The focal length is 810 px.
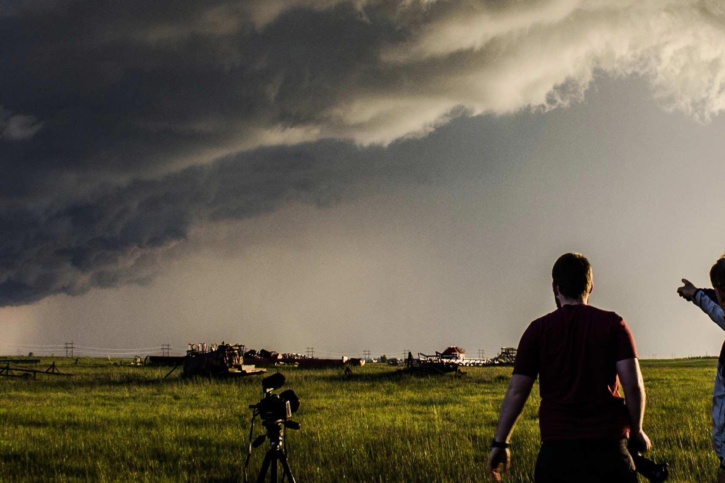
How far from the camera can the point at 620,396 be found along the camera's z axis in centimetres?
546

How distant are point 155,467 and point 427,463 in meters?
4.97

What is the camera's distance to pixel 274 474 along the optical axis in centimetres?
636

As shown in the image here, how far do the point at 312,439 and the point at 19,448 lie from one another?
618cm

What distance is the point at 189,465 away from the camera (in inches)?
587

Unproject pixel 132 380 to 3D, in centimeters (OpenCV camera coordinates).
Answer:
(-1147, 698, 3991)

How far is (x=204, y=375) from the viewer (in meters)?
39.7

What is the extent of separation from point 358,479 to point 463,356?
3190 centimetres

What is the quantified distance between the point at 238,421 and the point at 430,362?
69.0ft

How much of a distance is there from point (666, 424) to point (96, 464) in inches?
511

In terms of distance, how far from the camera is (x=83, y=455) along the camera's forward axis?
1638cm

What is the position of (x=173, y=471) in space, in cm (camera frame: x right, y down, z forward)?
(-339, 415, 1439)

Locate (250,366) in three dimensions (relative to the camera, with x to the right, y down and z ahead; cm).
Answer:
(-591, 669, 4236)

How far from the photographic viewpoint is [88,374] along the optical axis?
45.8 meters

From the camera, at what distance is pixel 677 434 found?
58.0 ft

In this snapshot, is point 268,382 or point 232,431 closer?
point 268,382

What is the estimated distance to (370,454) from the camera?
15.3m

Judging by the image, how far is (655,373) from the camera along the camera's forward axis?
48.1m

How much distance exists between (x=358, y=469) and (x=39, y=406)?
16.4 meters
